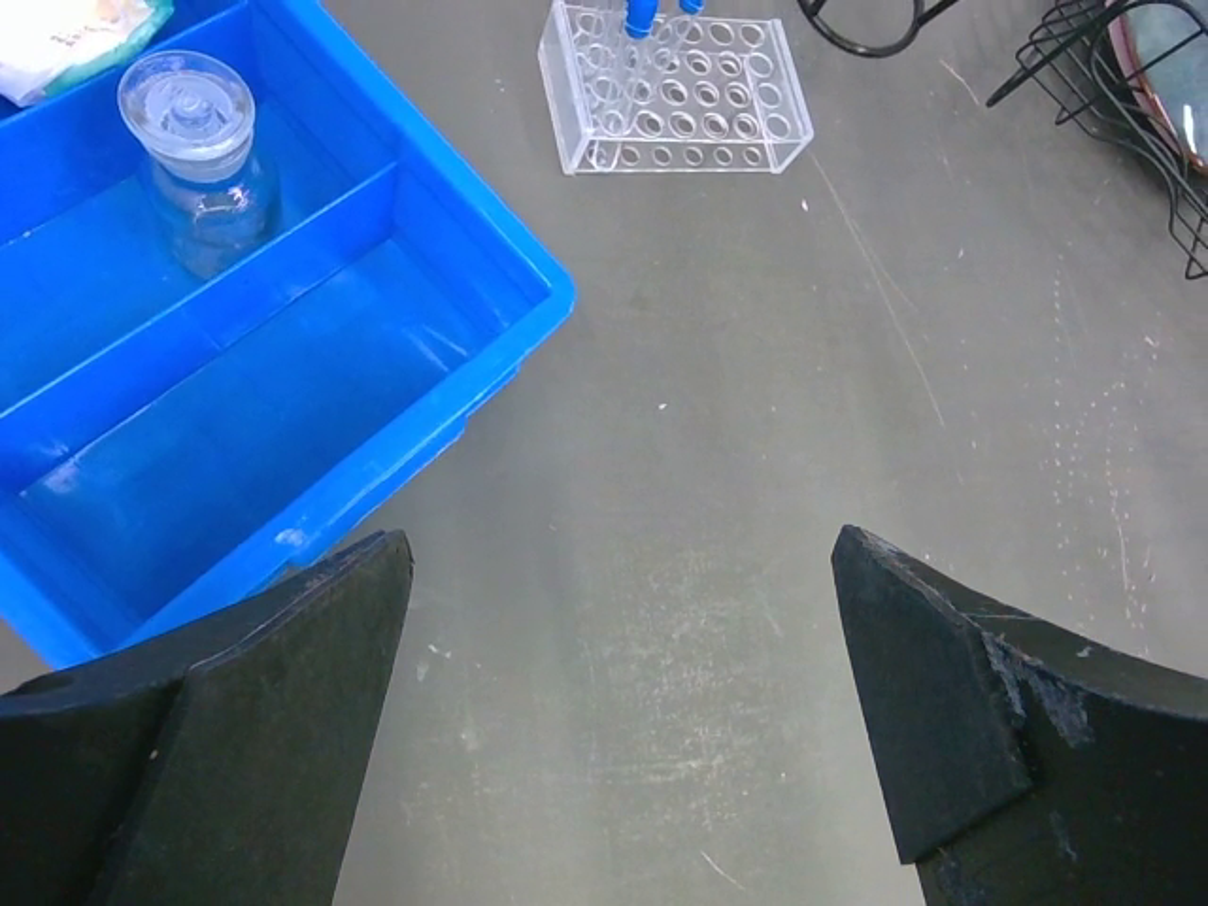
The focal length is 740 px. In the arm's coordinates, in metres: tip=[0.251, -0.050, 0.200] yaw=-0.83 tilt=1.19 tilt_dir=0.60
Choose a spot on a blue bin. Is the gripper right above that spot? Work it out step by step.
Blue bin: pixel (202, 433)
Spot straight below the gripper: (486, 618)
Error right in the image ~ -0.118 m
Error up in the image ~ 0.068 m
Image right, in the arm's axes = (cos(yaw), sin(yaw)) = (cos(-0.83), sin(-0.83)) = (0.675, -0.738)
Image up, in the arm's axes = (-sin(yaw), cos(yaw)) = (0.738, 0.675)
Move = error right * image right + error up * image up = -0.118 * (0.675, -0.738) + 0.068 * (0.738, 0.675) = (-0.029, 0.133) m
Target = tip + move = (0.251, -0.050) + (-0.029, 0.133) = (0.222, 0.083) m
Length of the move = sqrt((-0.029)**2 + 0.133**2) = 0.136 m
Lined up (within 0.02 m)? 0.136 >= 0.02, so no
